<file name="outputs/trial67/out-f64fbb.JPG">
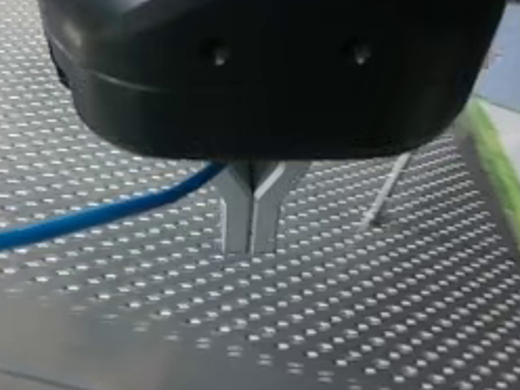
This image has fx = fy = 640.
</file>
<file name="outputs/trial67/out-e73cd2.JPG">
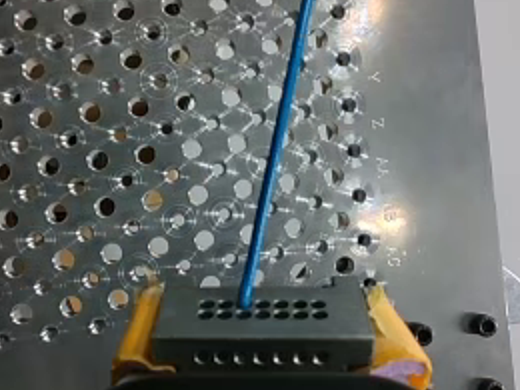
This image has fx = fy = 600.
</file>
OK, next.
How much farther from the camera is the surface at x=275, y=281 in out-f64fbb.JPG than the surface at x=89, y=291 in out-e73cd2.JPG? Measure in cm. 20.7cm
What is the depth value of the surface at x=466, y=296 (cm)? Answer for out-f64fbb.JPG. 53.1cm
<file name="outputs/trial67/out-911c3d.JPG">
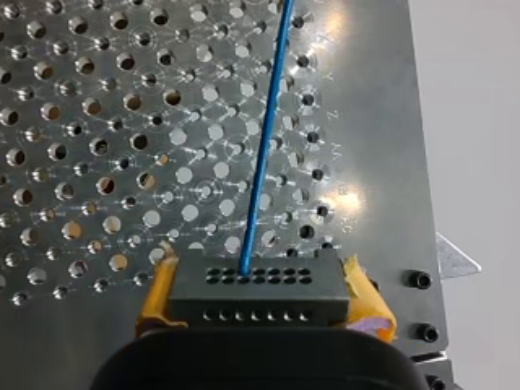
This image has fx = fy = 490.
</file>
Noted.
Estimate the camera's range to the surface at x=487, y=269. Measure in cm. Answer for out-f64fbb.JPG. 57.8cm
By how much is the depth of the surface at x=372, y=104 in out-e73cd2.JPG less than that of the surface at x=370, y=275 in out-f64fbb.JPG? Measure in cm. 23.9cm
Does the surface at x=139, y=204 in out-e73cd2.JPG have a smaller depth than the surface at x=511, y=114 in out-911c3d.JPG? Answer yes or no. yes
